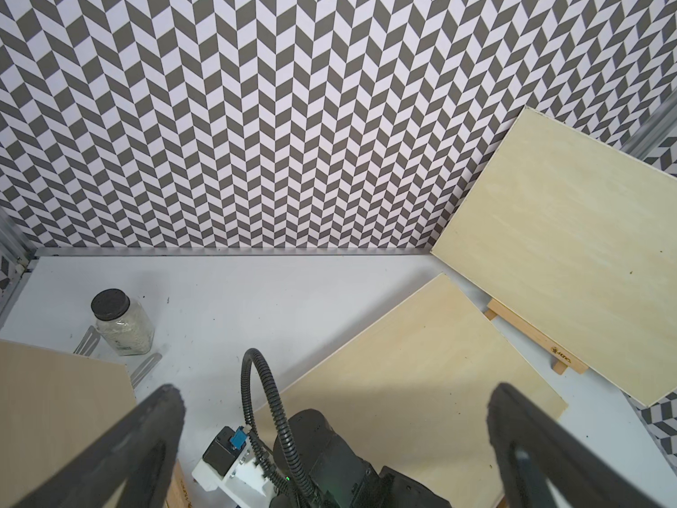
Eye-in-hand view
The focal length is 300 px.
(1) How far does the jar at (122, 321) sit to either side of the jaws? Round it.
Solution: left: 28 cm
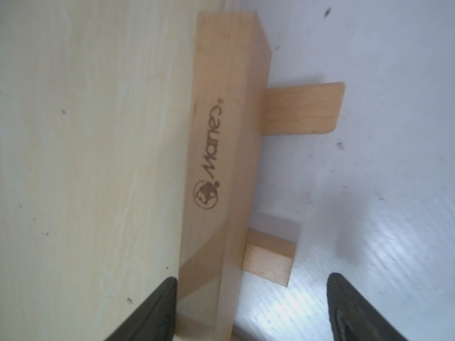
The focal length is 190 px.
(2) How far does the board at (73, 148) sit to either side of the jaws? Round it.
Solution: left: 14 cm
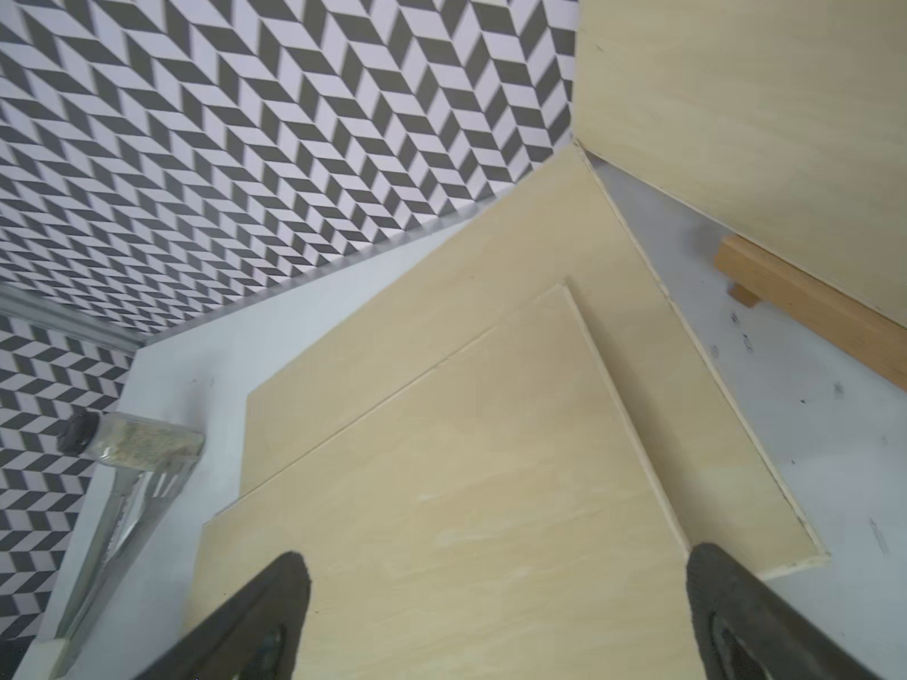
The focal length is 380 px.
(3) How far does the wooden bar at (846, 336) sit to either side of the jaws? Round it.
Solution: right: 20 cm
